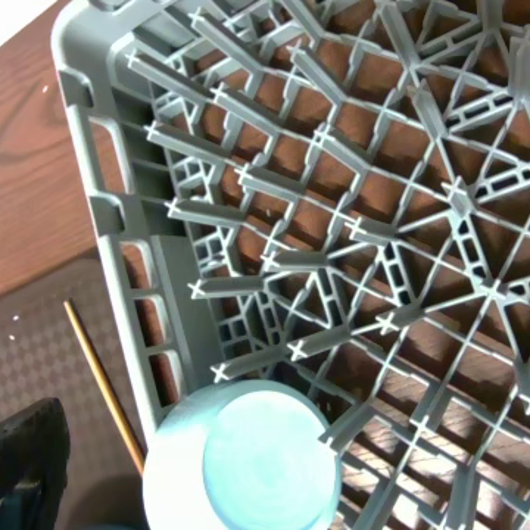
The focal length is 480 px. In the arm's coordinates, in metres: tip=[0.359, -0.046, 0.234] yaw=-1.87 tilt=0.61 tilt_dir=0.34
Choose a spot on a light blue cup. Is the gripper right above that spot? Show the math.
Light blue cup: at (242, 465)
Where the gripper would land: (444, 333)
Offset right in the image ≈ -0.095 m
Offset up in the image ≈ -0.067 m
Image right, in the arm's axes = (cos(yaw), sin(yaw)) = (cos(-1.87), sin(-1.87)) = (-0.295, -0.956)
Image up, in the arm's axes = (-sin(yaw), cos(yaw)) = (0.956, -0.295)
Move = offset right × image right + offset up × image up = -0.095 × (-0.295, -0.956) + (-0.067) × (0.956, -0.295) = (-0.036, 0.111) m
Target = tip + move = (0.359, -0.046) + (-0.036, 0.111) = (0.323, 0.065) m
Distance to move = √((-0.036)² + 0.111²) = 0.117 m
Lined up (within 0.02 m)? 0.117 ≥ 0.02, so no
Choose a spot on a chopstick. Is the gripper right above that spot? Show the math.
Chopstick: at (100, 377)
Where the gripper would land: (444, 333)
Offset right in the image ≈ -0.294 m
Offset up in the image ≈ -0.052 m
Image right, in the arm's axes = (cos(yaw), sin(yaw)) = (cos(-1.87), sin(-1.87)) = (-0.295, -0.956)
Image up, in the arm's axes = (-sin(yaw), cos(yaw)) = (0.956, -0.295)
Move = offset right × image right + offset up × image up = -0.294 × (-0.295, -0.956) + (-0.052) × (0.956, -0.295) = (0.037, 0.296) m
Target = tip + move = (0.359, -0.046) + (0.037, 0.296) = (0.396, 0.250) m
Distance to move = √(0.037² + 0.296²) = 0.298 m
Lined up (within 0.02 m)? 0.298 ≥ 0.02, so no
